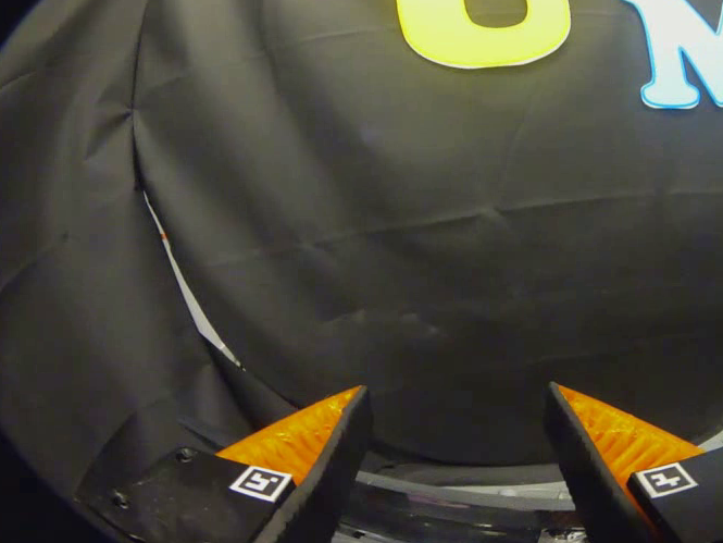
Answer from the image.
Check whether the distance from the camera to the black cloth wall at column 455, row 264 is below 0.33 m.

No

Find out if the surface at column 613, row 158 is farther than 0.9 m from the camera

No

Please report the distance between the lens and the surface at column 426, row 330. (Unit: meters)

0.681 m

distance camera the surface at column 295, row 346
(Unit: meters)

0.704 m

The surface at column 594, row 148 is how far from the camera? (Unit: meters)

0.466 m

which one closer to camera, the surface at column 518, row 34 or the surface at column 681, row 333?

The surface at column 518, row 34

